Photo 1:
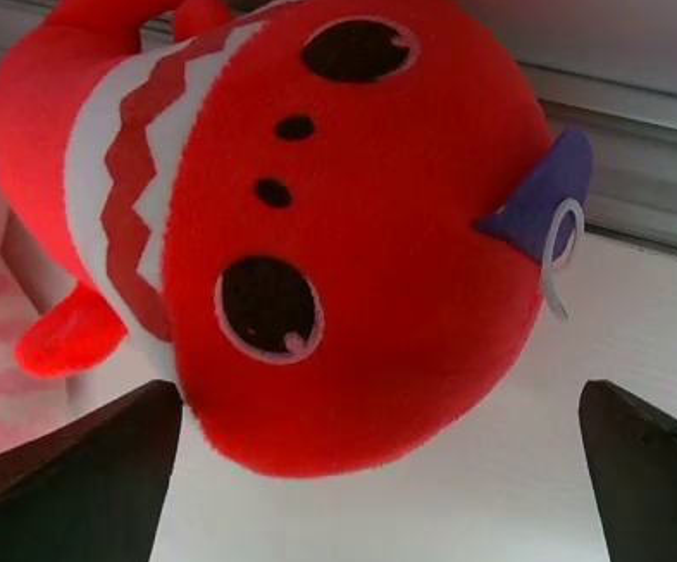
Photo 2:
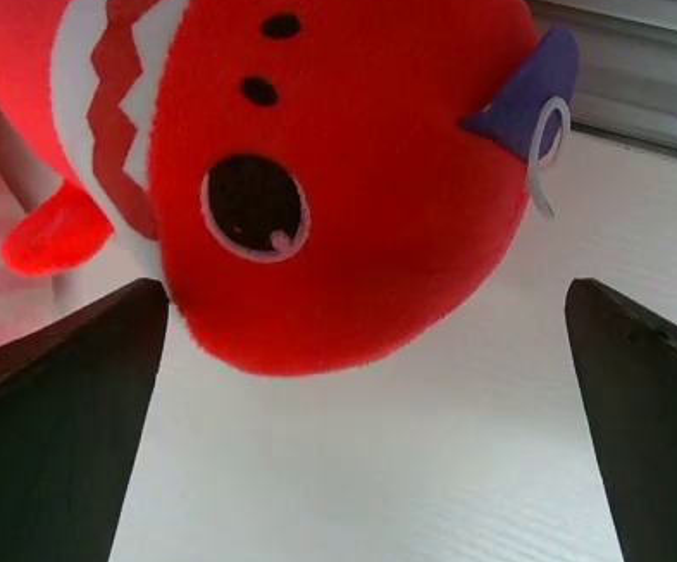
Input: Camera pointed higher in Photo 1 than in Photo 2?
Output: yes
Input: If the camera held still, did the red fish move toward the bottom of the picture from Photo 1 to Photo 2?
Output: no
